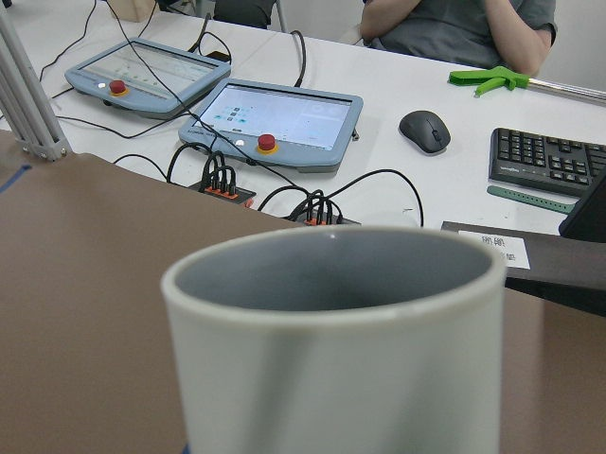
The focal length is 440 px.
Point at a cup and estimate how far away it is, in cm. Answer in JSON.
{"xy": [331, 341], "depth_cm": 8.4}
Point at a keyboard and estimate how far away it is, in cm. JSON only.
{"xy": [544, 160], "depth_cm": 73.7}
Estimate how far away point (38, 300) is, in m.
0.449
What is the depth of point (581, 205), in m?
0.429
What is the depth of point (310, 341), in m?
0.084
